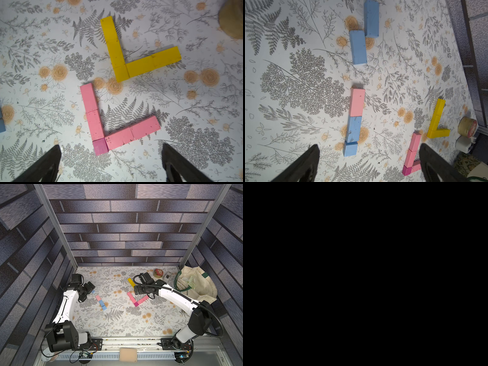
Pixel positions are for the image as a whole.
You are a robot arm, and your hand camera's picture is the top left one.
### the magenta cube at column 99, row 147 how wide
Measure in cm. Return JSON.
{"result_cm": 3.1}

